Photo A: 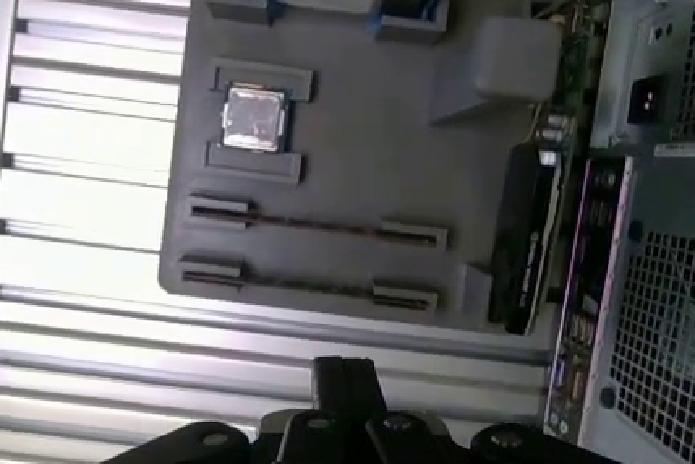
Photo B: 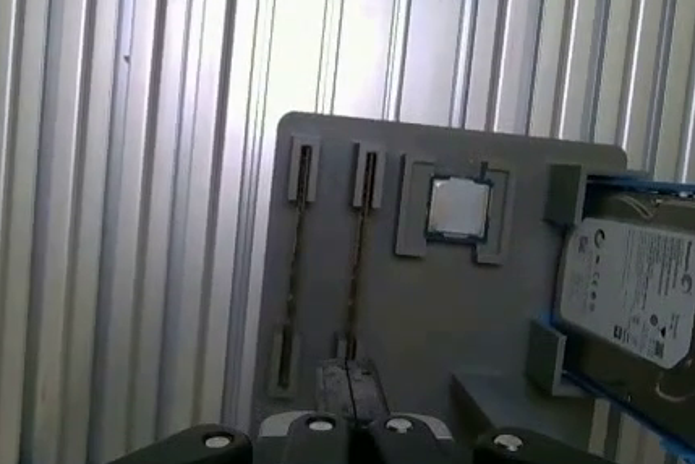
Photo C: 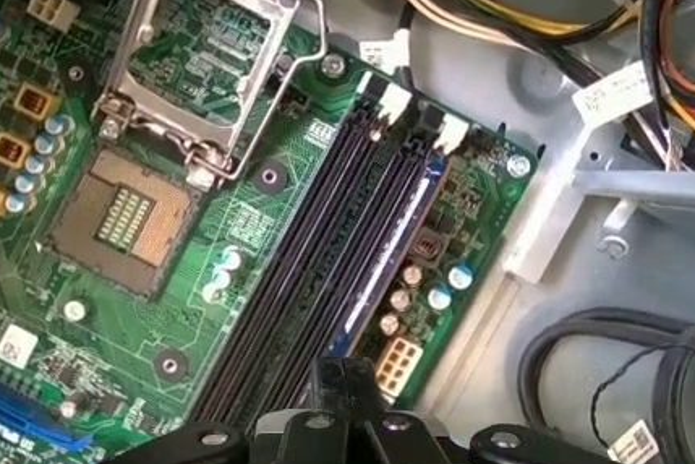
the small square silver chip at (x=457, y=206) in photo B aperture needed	3 cm.
